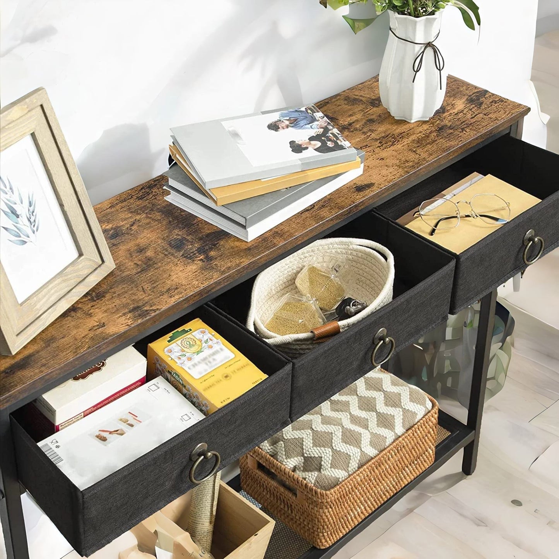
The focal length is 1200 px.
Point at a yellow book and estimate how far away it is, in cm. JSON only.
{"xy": [264, 183], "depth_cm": 168.5}
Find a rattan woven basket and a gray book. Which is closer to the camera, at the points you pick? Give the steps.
Rattan woven basket: at (347, 494), depth ≈ 197.7 cm
Gray book: at (255, 207), depth ≈ 167.1 cm
Depths: 167.1 < 197.7
Answer: gray book
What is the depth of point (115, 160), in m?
1.803
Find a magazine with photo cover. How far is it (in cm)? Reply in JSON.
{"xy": [261, 145], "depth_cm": 173.4}
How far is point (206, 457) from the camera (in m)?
1.557
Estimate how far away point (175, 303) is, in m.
1.586
